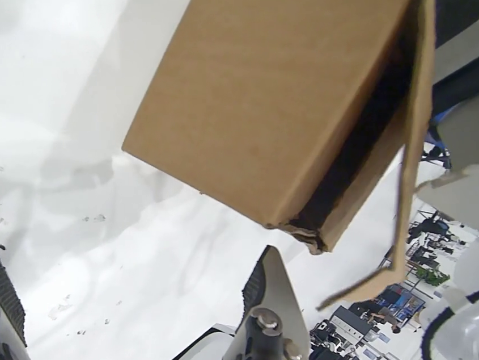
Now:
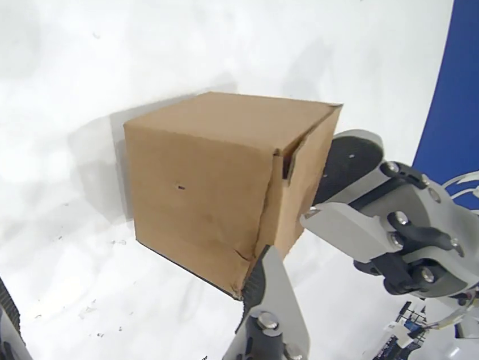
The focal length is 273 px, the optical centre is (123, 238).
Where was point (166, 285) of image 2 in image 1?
[161, 262]
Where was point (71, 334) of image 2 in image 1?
[42, 334]
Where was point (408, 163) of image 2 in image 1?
hidden
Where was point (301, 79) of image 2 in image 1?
out of view
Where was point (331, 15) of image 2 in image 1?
out of view
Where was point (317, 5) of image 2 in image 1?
out of view
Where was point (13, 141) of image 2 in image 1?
out of view
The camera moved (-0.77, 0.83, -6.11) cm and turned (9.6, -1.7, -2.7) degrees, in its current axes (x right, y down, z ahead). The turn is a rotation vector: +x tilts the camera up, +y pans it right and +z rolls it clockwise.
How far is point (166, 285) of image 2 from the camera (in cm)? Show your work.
In image 1: (161, 262)
Lens distortion: small
With the camera's turn undone = (161, 262) rotated by (-9.6, 1.7, 2.7) degrees = (168, 311)
Parallax in y = 311 - 285 = 26 px
Pixels from centre = 311 - 238 = 73 px
Depth = (focal length · move down - pixels from centre · move ahead) / parallax = (273 · 0.83 - 73 · (-6.11)) / 26 = (226.59 - (-446.03)) / 26 = 672.62 / 26 = 25.9 cm
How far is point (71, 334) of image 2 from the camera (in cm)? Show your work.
In image 1: (42, 334)
Lens distortion: small
With the camera's turn undone = (42, 334) rotated by (-9.6, 1.7, 2.7) degrees = (39, 384)
Parallax in y = 384 - 334 = 50 px
Pixels from centre = 384 - 238 = 146 px
Depth = (focal length · move down - pixels from centre · move ahead) / parallax = (273 · 0.83 - 146 · (-6.11)) / 50 = (226.59 - (-892.06)) / 50 = 1118.65 / 50 = 22.4 cm
